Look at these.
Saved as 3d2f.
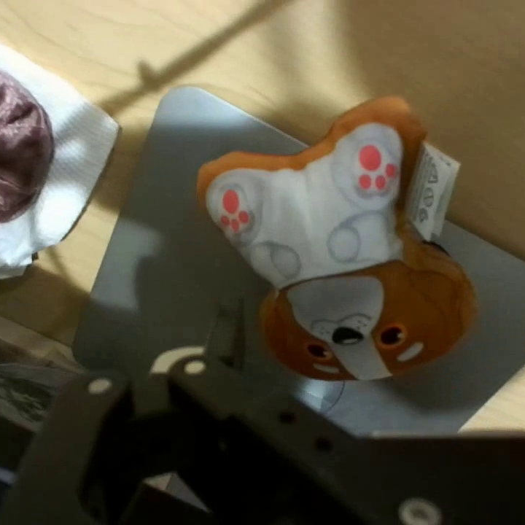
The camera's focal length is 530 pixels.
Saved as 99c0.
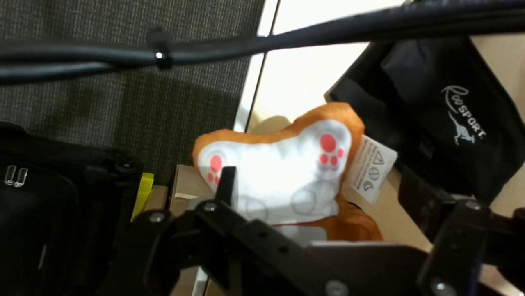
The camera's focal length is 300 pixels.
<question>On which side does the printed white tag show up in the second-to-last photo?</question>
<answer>Right.</answer>
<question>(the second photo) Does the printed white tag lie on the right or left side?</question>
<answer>Right.</answer>
